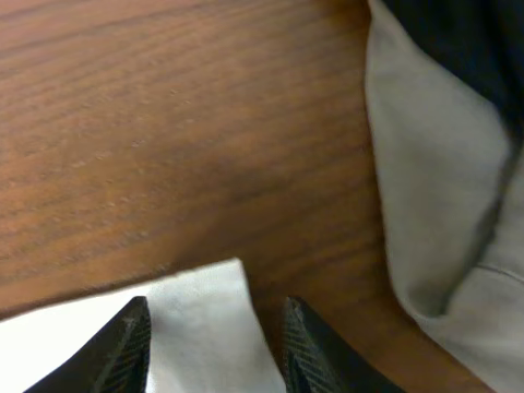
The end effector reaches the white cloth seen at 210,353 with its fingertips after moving 0.0 inches to the left, 0.4 inches down and 0.0 inches forward.
